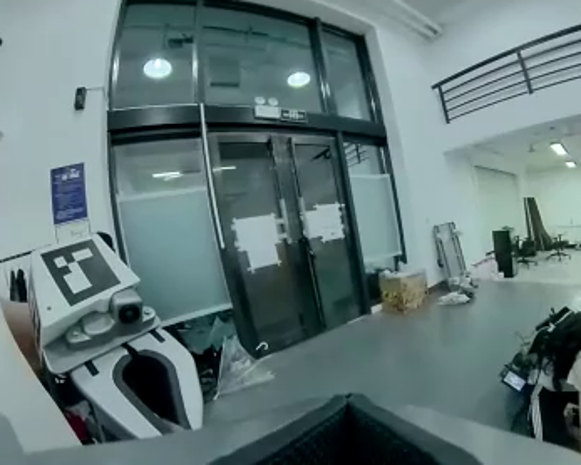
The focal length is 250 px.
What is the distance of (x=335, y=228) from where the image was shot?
3.06 m

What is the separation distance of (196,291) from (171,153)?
1380 millimetres

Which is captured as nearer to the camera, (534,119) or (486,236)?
(534,119)

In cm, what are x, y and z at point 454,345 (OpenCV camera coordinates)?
(143.6, 99.2, 179.6)

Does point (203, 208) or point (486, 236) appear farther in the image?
point (486, 236)

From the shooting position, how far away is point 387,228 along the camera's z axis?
11.208 feet

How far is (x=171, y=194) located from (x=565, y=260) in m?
7.21

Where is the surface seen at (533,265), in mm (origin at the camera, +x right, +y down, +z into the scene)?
(5070, 531, 3819)

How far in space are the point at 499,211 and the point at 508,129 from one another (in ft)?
9.19

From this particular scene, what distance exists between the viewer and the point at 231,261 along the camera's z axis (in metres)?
2.56

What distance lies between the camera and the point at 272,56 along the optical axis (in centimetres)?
304.6

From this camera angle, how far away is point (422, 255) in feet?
10.68

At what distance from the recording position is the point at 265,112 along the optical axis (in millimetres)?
2762

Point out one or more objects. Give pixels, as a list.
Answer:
- glass doors (241, 245)

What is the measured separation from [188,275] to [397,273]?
244.3cm

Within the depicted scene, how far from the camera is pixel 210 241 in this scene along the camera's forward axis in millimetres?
2544

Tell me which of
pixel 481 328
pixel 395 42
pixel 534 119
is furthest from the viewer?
pixel 395 42

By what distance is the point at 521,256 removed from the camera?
4.43 meters
